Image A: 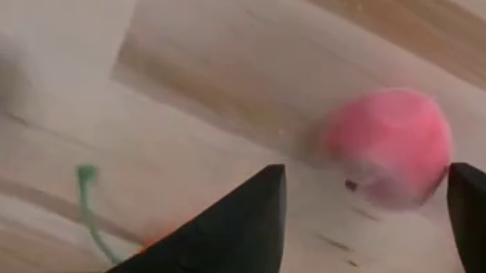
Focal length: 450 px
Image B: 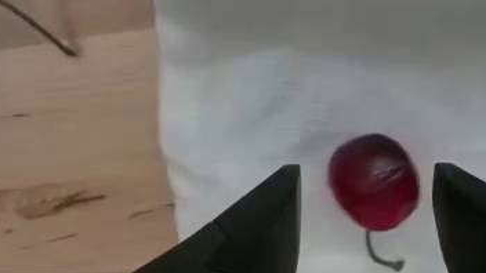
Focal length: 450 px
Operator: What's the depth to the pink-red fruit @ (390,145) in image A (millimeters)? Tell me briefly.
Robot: Looks like 118 mm.
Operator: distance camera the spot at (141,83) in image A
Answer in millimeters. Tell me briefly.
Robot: Looks like 134 mm.
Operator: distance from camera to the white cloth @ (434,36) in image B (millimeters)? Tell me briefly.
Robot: The depth is 97 mm.
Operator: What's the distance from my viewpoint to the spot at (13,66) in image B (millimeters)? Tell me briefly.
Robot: Roughly 138 mm from the viewpoint.
